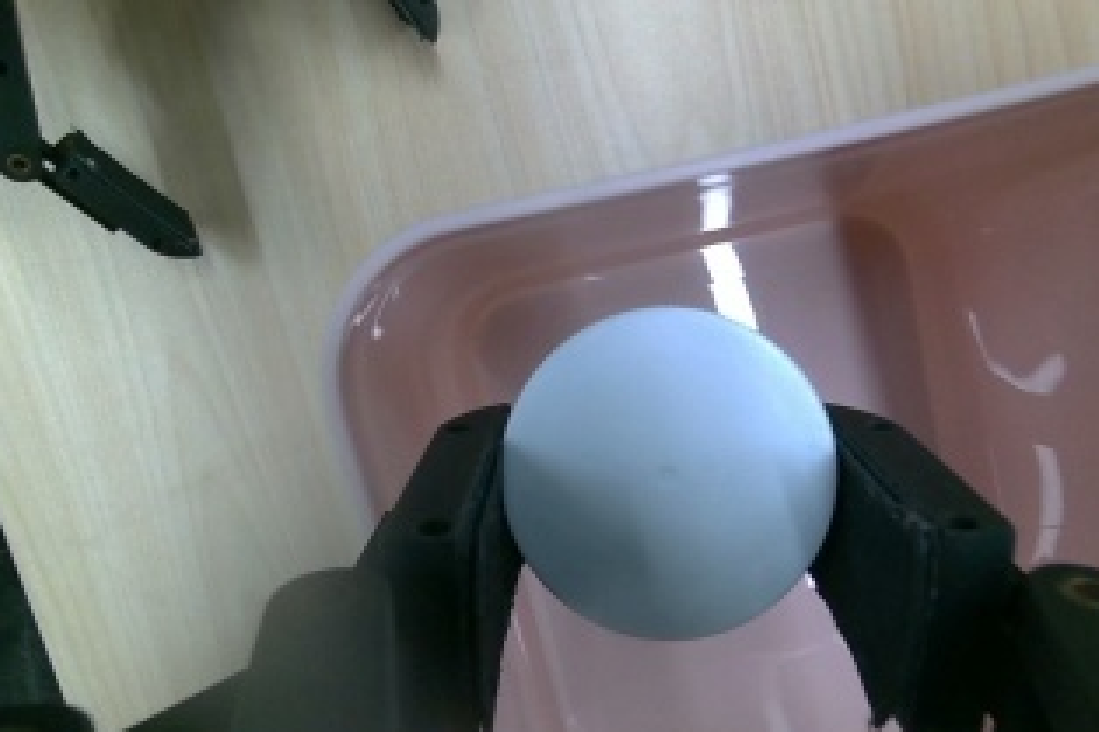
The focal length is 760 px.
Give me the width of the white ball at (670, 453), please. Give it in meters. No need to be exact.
0.04m.
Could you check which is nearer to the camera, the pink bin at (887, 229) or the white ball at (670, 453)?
The white ball.
